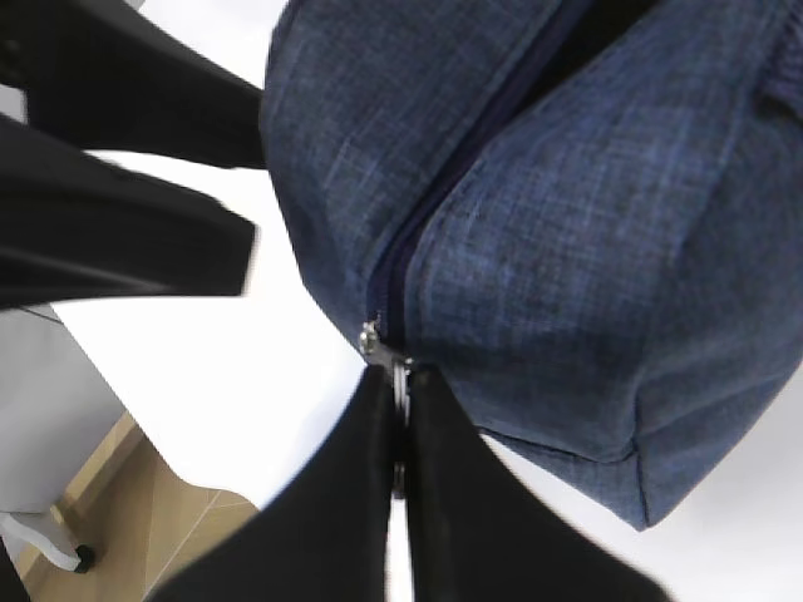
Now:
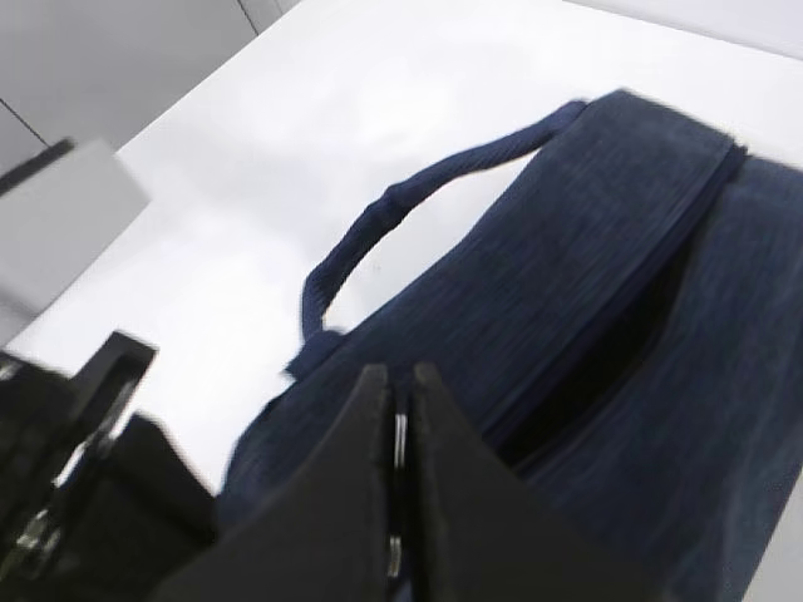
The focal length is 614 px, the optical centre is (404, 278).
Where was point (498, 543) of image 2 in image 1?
on the gripper
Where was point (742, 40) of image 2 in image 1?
out of view
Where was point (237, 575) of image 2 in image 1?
on the gripper
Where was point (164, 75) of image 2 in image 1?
out of view
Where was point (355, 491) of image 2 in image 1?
on the gripper
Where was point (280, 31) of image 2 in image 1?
out of view
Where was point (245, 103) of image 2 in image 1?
out of view
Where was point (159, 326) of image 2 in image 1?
[215, 181]
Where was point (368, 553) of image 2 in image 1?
on the gripper
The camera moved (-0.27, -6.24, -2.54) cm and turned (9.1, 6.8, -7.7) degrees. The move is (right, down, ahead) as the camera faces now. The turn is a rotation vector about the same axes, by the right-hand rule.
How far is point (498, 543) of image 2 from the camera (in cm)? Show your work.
Same point in image 1: it moves with the camera, so can't triangulate
Estimated depth ≈ 6.5 cm
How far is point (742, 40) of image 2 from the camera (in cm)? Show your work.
Same point in image 1: out of view, so can't triangulate
Estimated depth ≈ 47.0 cm
